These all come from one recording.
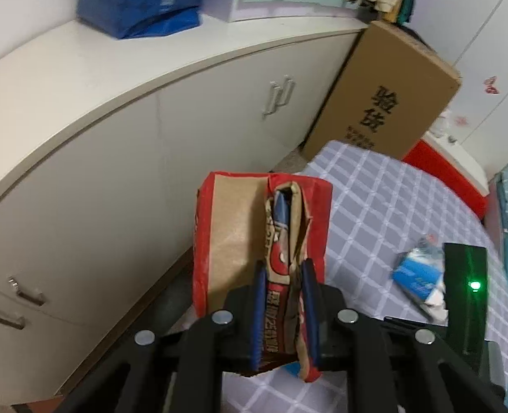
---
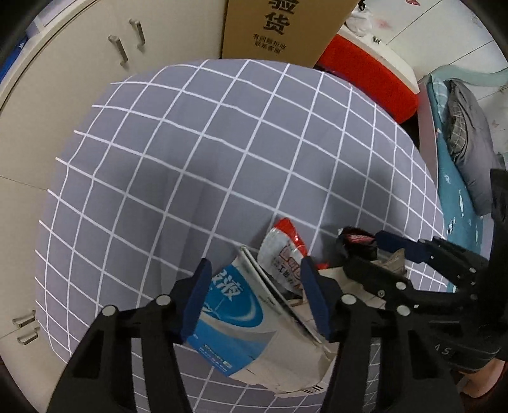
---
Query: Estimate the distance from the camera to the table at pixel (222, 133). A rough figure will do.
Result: Roughly 0.15 m.
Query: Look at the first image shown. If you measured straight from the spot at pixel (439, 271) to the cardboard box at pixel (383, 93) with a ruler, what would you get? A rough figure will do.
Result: Roughly 0.88 m.
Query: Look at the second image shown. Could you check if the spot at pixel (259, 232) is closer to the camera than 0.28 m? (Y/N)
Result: Y.
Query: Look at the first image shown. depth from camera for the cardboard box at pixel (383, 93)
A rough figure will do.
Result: Roughly 0.88 m.
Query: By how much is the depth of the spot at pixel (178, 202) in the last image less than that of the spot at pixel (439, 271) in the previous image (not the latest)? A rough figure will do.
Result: 0.13 m.
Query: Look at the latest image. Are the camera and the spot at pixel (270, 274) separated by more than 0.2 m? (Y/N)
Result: N.
